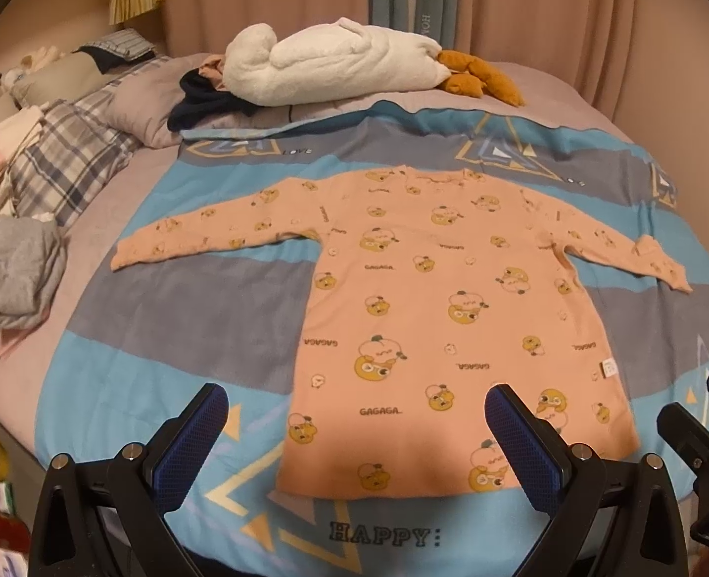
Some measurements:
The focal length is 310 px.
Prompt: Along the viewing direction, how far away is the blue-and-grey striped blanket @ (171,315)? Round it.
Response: 29 cm

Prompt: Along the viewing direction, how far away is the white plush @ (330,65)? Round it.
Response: 47 cm

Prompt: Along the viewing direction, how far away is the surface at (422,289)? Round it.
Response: 31 cm

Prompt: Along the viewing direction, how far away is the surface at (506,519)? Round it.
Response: 17 cm

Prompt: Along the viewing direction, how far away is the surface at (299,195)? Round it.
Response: 41 cm

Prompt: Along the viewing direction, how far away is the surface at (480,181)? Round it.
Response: 44 cm

